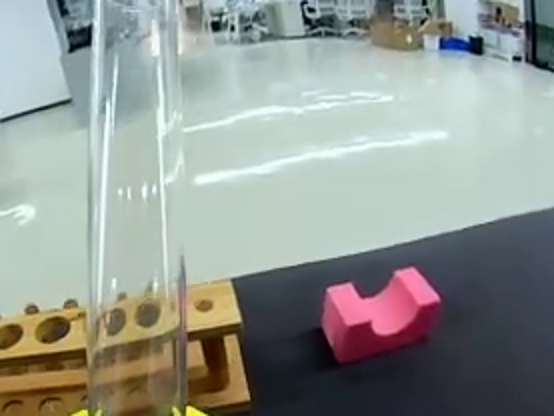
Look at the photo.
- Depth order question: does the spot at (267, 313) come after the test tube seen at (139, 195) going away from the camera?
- yes
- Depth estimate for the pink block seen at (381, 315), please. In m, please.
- about 0.299 m
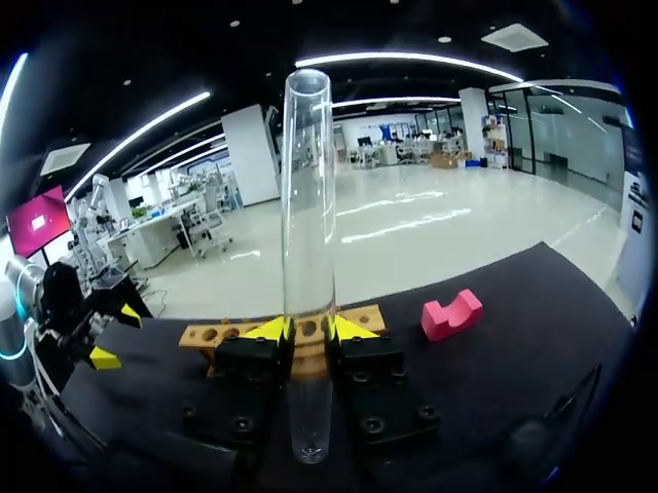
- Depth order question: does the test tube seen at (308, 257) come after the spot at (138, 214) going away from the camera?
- no
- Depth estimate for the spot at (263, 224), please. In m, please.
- about 3.691 m
